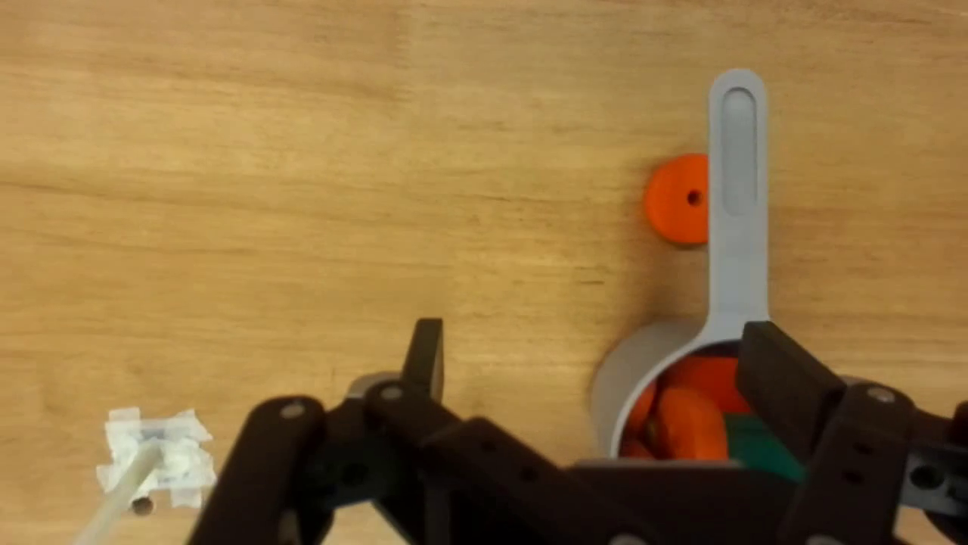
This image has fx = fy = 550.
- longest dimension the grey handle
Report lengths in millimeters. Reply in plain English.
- Judging from the image, the grey handle is about 81 mm long.
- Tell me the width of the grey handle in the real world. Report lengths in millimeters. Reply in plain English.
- The estimated width of the grey handle is 19 mm.
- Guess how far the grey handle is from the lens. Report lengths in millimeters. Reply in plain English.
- Relative to the camera, the grey handle sits at a depth of 178 mm.
